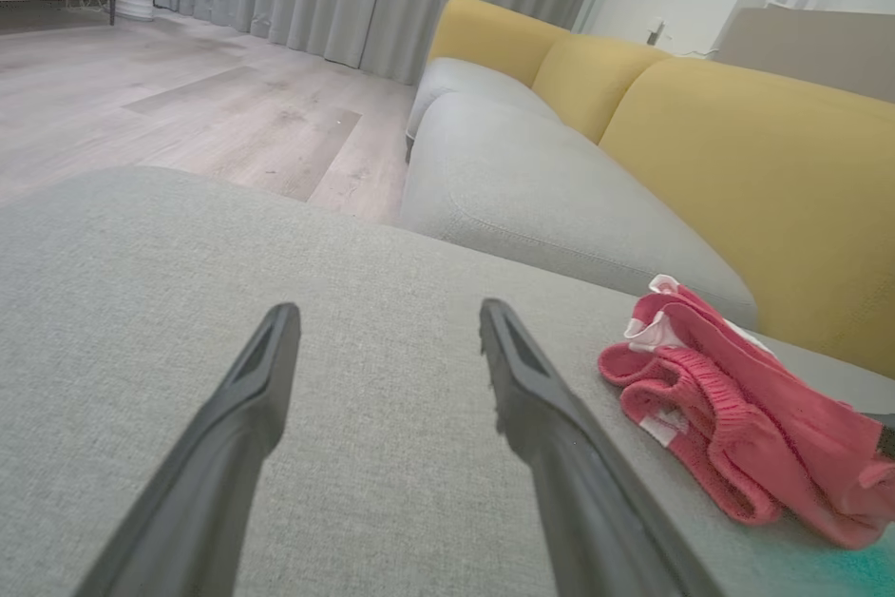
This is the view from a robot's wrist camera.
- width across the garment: 8.3 centimetres.
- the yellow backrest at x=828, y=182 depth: 72.6 centimetres.
